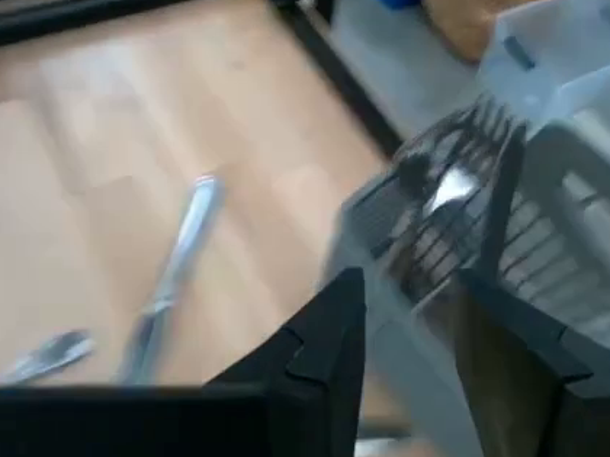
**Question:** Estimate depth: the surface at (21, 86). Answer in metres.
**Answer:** 0.414

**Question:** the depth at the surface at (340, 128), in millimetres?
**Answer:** 428

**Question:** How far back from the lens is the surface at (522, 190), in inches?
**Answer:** 9.1

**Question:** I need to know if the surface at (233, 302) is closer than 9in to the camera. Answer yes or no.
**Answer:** No.

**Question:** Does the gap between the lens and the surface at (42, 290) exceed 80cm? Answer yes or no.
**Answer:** No.

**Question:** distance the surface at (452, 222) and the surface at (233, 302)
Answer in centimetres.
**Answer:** 17.5

